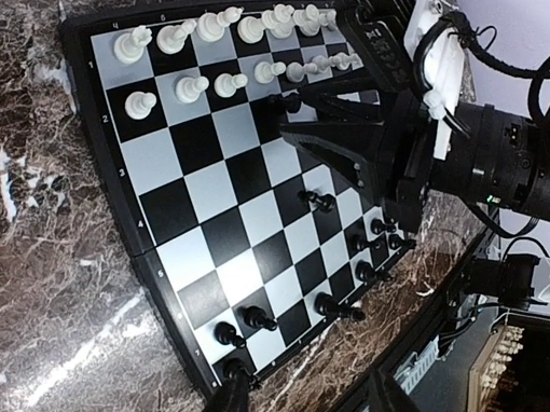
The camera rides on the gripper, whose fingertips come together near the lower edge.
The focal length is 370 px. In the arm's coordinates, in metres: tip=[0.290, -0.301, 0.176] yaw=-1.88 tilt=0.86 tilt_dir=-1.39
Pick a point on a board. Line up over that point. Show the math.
Board: pixel (203, 178)
Spot straight below the gripper: (119, 278)
Gap right in the picture ≈ 0.054 m
Gap up in the picture ≈ 0.059 m
Picture right, in the arm's axes = (cos(yaw), sin(yaw)) = (cos(-1.88), sin(-1.88)) = (-0.304, -0.953)
Picture up, in the arm's axes = (-sin(yaw), cos(yaw)) = (0.953, -0.304)
Move = gap right · picture right + gap up · picture up = 0.054 · (-0.304, -0.953) + 0.059 · (0.953, -0.304) = (0.040, -0.069) m
New position = tip + move = (0.290, -0.301) + (0.040, -0.069) = (0.330, -0.370) m
Length of the move = √(0.040² + (-0.069)²) = 0.080 m
Already lined up (within 0.02 m)? 0.080 ≥ 0.02, so no
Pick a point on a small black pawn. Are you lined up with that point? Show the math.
Small black pawn: pixel (224, 332)
Spot straight below the gripper: (119, 278)
Gap right in the picture ≈ 0.062 m
Gap up in the picture ≈ -0.045 m
Picture right, in the arm's axes = (cos(yaw), sin(yaw)) = (cos(-1.88), sin(-1.88)) = (-0.304, -0.953)
Picture up, in the arm's axes = (-sin(yaw), cos(yaw)) = (0.953, -0.304)
Move = gap right · picture right + gap up · picture up = 0.062 · (-0.304, -0.953) + (-0.045) · (0.953, -0.304) = (-0.062, -0.045) m
New position = tip + move = (0.290, -0.301) + (-0.062, -0.045) = (0.228, -0.346) m
Length of the move = √((-0.062)² + (-0.045)²) = 0.077 m
Lined up (within 0.02 m)? 0.077 ≥ 0.02, so no
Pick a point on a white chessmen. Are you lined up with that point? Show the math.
White chessmen: pixel (128, 49)
Spot straight below the gripper: (119, 278)
Gap right in the picture ≈ -0.001 m
Gap up in the picture ≈ 0.132 m
Picture right, in the arm's axes = (cos(yaw), sin(yaw)) = (cos(-1.88), sin(-1.88)) = (-0.304, -0.953)
Picture up, in the arm's axes = (-sin(yaw), cos(yaw)) = (0.953, -0.304)
Move = gap right · picture right + gap up · picture up = -0.001 · (-0.304, -0.953) + 0.132 · (0.953, -0.304) = (0.126, -0.039) m
New position = tip + move = (0.290, -0.301) + (0.126, -0.039) = (0.416, -0.340) m
Length of the move = √(0.126² + (-0.039)²) = 0.132 m
Lined up (within 0.02 m)? 0.132 ≥ 0.02, so no
